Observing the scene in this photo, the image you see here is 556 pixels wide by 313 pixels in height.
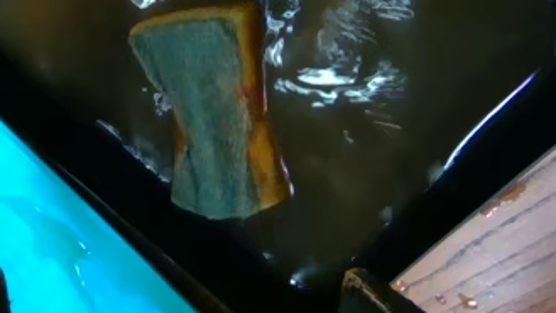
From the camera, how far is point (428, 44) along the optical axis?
0.224 meters

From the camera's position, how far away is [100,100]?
28.4 cm

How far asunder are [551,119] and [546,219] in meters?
0.046

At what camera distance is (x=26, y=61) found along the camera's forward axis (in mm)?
288

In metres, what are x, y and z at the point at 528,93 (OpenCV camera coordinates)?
(0.091, -0.024, 0.223)

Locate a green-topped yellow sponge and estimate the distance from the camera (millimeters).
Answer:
(217, 115), 239 millimeters

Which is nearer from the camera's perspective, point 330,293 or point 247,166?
point 247,166

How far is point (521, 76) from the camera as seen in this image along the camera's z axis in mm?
221

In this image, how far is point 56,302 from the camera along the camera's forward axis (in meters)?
0.369

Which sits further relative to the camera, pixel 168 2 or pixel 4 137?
pixel 4 137

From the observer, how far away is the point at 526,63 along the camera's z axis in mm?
218

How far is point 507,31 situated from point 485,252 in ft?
0.316

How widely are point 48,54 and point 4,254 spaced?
16.7 cm

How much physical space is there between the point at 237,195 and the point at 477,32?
0.382ft

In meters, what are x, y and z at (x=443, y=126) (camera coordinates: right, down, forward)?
(0.065, -0.013, 0.237)

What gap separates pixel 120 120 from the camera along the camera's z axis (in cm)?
28.6

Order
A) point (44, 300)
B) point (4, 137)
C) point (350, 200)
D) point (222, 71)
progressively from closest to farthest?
point (222, 71) < point (350, 200) < point (4, 137) < point (44, 300)

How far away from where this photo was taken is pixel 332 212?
270 mm
